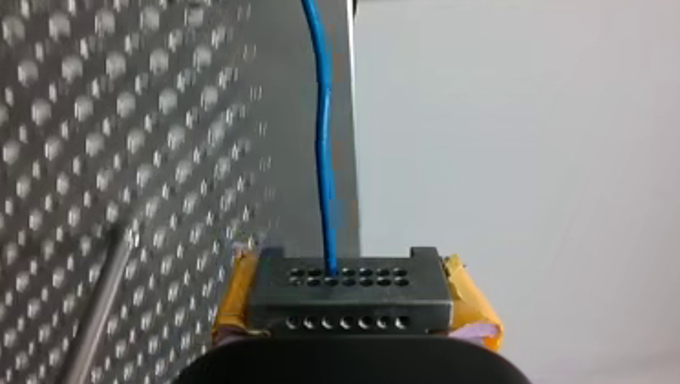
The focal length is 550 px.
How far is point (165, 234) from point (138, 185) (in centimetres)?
3.3

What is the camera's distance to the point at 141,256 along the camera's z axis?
12.32 inches

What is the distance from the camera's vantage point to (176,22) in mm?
256

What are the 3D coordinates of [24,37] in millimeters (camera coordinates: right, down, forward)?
(-143, -70, 251)

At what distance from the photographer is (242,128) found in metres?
0.28

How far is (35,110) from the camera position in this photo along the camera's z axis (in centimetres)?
26.7

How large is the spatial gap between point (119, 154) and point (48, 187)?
0.04 metres

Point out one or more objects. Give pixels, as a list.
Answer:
- blue cable (320,138)

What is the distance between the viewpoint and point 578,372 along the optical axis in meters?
1.40

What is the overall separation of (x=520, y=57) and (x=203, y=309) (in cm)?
78.9

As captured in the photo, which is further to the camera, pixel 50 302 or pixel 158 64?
pixel 50 302

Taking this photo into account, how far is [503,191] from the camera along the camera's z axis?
42.76 inches

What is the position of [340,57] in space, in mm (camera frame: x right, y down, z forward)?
(0, -67, 274)

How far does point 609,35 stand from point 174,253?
906 millimetres

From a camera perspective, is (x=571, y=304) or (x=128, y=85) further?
(x=571, y=304)

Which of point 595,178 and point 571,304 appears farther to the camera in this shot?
point 571,304

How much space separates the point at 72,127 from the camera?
10.83 inches

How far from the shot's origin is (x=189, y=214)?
304 millimetres
